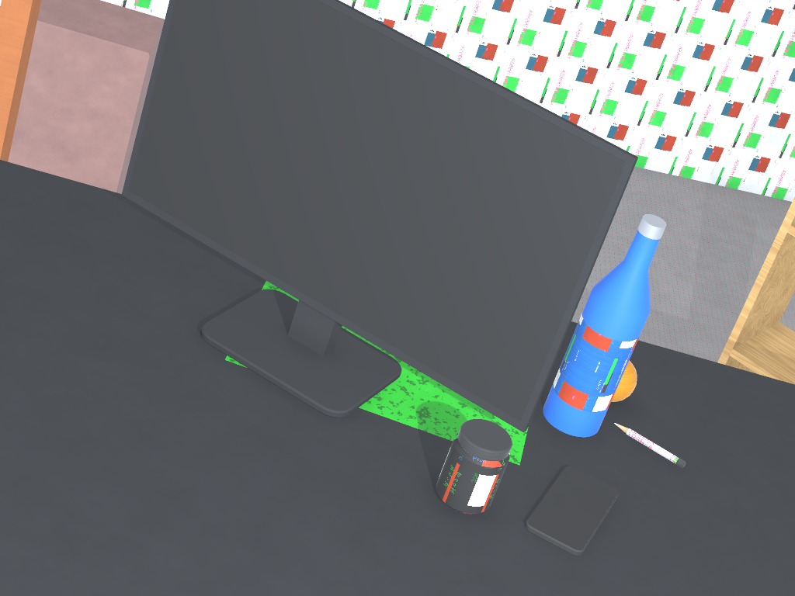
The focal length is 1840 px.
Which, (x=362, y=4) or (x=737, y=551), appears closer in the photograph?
(x=737, y=551)

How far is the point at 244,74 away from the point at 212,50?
5.1 cm

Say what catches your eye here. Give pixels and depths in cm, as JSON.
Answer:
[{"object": "bottle", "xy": [605, 338], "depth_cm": 223.6}, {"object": "monitor", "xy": [372, 202], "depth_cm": 215.1}]

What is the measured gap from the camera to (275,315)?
2.32m

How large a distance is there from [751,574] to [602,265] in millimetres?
2659

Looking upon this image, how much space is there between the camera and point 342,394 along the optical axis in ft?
7.28

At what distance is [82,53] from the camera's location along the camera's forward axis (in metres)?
3.74

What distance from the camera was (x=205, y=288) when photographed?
2.35m

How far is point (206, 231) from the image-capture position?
229.0 centimetres

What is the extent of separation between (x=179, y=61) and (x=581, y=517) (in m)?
0.73

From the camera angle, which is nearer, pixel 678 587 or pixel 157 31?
pixel 678 587

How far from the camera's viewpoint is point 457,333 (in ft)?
7.06

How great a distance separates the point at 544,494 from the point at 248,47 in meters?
0.64

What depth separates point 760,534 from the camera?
224.8 cm

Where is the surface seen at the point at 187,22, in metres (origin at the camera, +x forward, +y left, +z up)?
(2.198, 0.251, 0.330)

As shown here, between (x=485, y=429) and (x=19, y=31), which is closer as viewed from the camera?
(x=485, y=429)

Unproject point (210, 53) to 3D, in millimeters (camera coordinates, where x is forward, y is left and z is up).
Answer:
(2196, 223, 292)

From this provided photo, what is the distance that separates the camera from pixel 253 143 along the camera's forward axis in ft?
7.25
